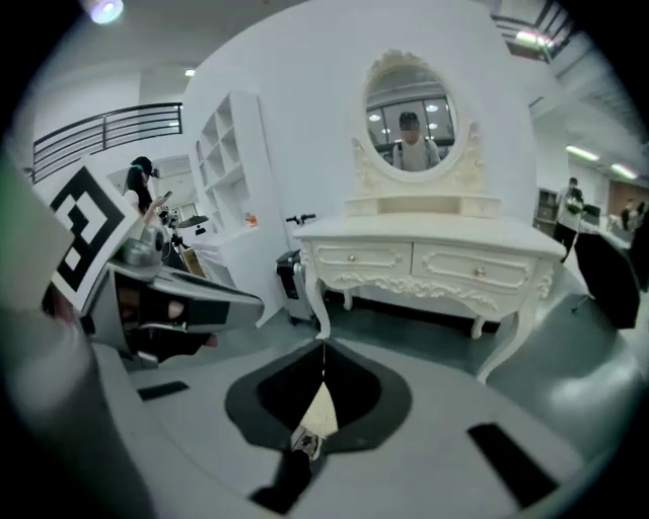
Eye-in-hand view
The distance between the lens and the point at column 239, row 282 is 103 cm.
Measured in 3D, the distance from the point at column 377, row 337 to the point at column 391, row 276 is 63 cm.
Measured from the camera, the farther of the point at column 411, row 309 and the point at column 408, row 289 is the point at column 411, row 309.
